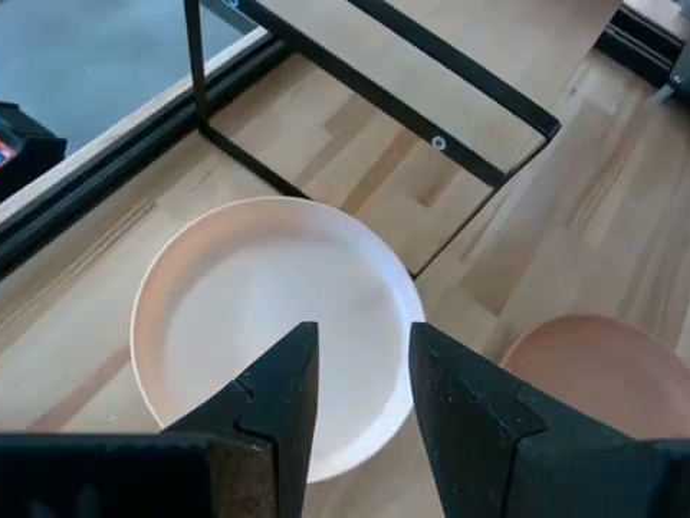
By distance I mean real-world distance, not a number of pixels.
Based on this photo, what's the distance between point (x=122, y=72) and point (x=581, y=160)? About 145.0 cm
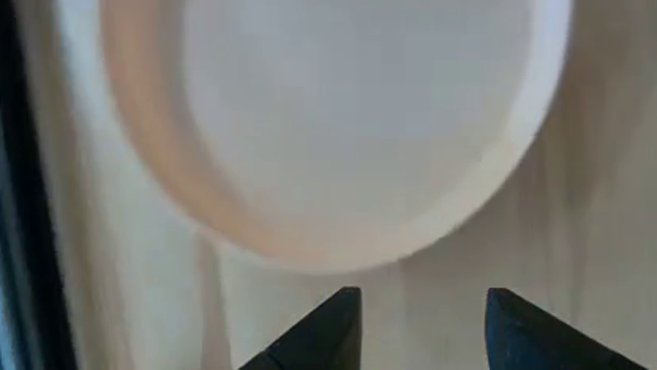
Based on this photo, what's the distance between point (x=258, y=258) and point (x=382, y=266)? About 5.2 cm
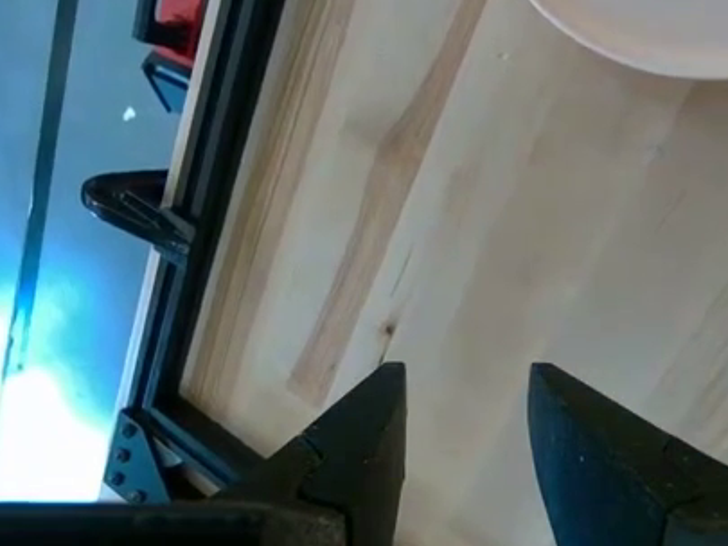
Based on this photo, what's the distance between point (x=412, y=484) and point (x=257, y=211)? About 16.5 cm
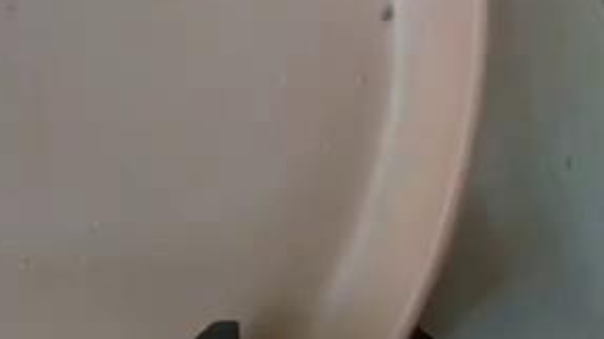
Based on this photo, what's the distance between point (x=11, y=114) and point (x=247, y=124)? About 4.1 cm
